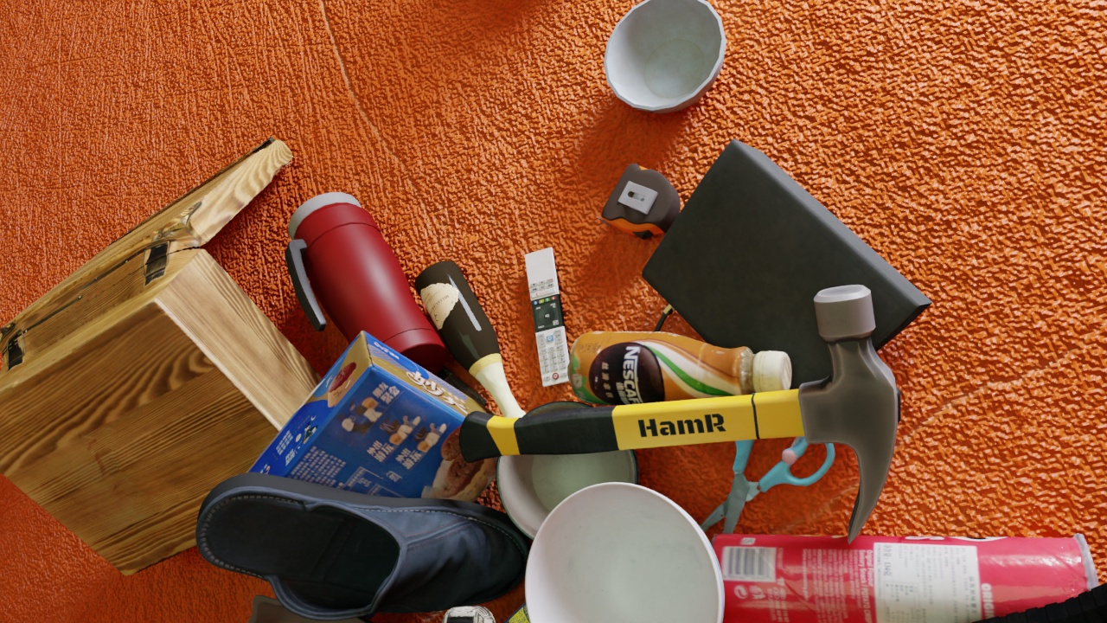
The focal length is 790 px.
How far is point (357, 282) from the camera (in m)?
0.702
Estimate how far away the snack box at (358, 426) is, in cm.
67.2
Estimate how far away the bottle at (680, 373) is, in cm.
60.6
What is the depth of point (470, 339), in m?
0.695
